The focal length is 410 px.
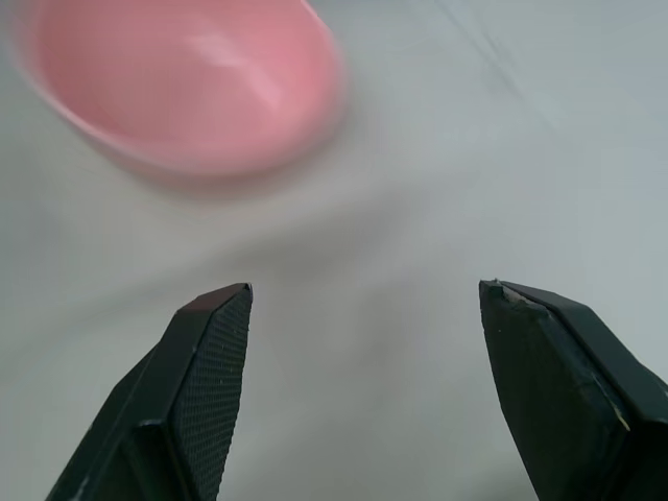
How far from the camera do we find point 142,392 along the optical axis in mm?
61

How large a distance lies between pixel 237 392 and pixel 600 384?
67mm

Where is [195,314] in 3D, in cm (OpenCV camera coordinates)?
(-2.5, 1.2, 7.6)

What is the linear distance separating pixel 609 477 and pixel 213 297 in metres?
0.074

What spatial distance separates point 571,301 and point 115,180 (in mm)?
196

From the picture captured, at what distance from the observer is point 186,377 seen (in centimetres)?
6.3

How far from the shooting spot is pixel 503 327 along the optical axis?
0.086 metres

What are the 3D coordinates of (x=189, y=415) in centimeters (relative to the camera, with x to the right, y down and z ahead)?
(-2.1, 2.5, 6.3)

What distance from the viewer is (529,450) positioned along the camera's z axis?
0.244ft

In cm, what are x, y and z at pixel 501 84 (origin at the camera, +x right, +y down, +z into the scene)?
(14.3, -13.7, 33.8)

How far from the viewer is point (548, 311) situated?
0.074 meters

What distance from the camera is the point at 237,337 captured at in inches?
3.58

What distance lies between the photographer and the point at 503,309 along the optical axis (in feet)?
0.283

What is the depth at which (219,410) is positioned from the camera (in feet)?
0.248

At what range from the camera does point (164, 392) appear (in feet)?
0.199
